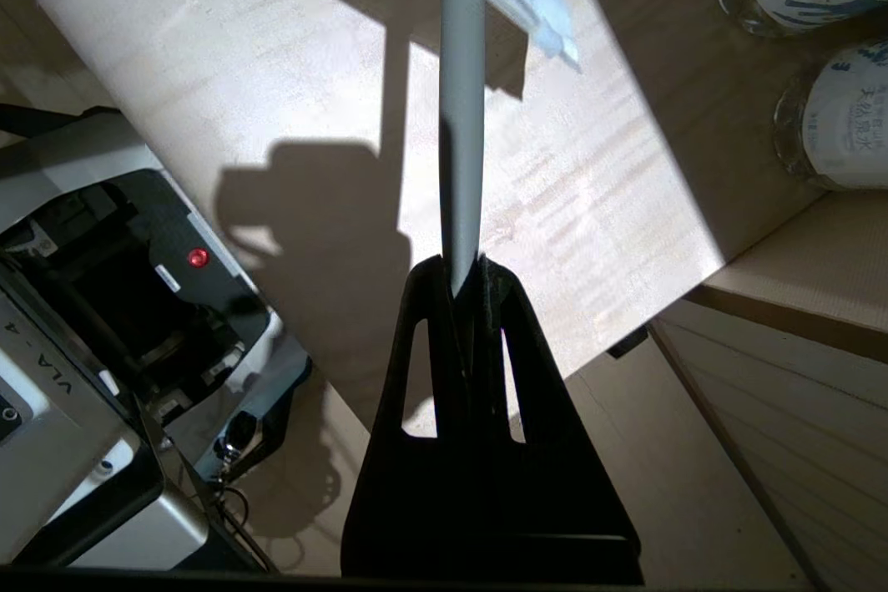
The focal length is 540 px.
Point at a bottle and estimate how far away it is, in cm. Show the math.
Location: (859, 121)
Edge pixels: (860, 46), (860, 188)
Apparent size = 188 - 46 = 142 px
True size ≈ 6.2 cm
Distance = focal length · true size / apparent size = 540 · 6.2 / 142 = 23.6 cm
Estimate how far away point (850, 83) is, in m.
0.231
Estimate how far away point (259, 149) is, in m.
0.238
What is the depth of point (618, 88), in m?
0.259
